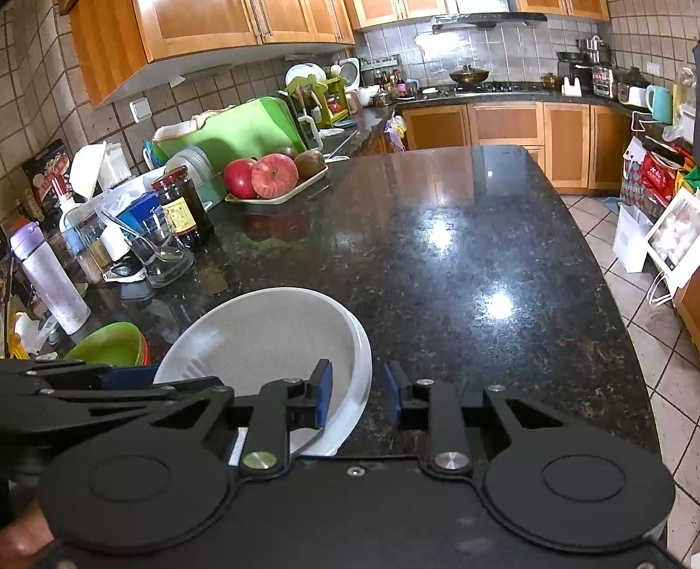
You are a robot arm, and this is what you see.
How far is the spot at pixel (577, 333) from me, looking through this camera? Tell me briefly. Depth: 19.7cm.
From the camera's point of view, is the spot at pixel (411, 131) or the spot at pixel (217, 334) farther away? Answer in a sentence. The more distant is the spot at pixel (411, 131).
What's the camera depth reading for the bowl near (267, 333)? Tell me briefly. 19.3cm.
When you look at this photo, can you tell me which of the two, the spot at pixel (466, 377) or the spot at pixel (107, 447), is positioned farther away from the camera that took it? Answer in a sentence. The spot at pixel (466, 377) is deeper.
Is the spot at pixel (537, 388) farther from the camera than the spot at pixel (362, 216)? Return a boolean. False
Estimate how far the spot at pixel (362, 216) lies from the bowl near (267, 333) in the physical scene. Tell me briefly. Best guess: 26.3cm.
